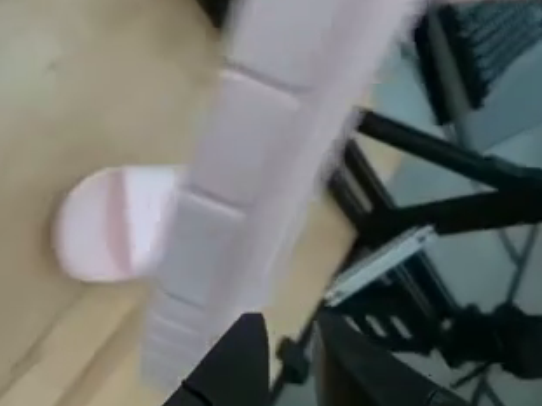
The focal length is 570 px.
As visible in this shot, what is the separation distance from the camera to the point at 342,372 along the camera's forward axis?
82 mm

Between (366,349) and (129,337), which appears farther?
(129,337)

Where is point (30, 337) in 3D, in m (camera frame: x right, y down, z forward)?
(-0.195, 0.109, 0.439)

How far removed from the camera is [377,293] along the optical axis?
2.673ft

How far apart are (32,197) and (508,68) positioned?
0.783m

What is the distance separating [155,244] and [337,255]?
307mm

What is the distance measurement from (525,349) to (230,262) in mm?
762

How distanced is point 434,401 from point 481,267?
116.39 inches

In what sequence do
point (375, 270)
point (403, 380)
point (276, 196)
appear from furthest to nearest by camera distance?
point (375, 270), point (276, 196), point (403, 380)

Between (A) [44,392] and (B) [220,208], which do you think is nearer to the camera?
(B) [220,208]

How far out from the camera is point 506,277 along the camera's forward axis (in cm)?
301.0

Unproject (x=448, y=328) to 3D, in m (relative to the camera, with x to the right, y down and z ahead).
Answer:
(0.261, 0.187, 0.840)

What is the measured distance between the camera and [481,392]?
266.1cm

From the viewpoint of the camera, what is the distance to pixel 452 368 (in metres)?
0.860

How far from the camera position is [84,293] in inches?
18.81

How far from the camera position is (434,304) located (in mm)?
828

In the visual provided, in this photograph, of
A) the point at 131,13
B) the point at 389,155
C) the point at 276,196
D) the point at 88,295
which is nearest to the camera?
the point at 276,196

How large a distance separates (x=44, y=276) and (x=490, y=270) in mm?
2780

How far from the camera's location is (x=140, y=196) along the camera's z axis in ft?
1.562

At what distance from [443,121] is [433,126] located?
2.1 centimetres

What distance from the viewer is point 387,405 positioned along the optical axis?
0.069 m

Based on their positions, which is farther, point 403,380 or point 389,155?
point 389,155

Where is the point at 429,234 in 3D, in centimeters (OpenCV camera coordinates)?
(18.9, 3.9, 68.9)
